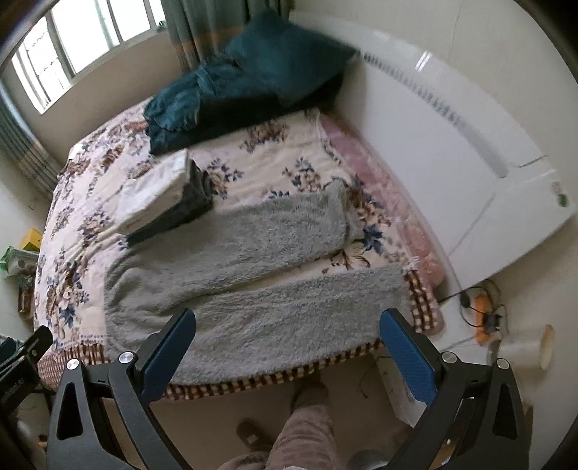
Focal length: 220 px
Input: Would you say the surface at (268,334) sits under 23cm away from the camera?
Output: no
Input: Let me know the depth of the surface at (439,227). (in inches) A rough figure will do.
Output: 26in
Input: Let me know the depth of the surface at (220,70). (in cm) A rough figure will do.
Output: 89cm
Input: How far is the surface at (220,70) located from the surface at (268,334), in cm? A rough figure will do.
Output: 126cm
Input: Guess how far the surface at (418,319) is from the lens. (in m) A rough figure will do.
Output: 0.56m
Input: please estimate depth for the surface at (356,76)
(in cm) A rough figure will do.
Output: 78cm
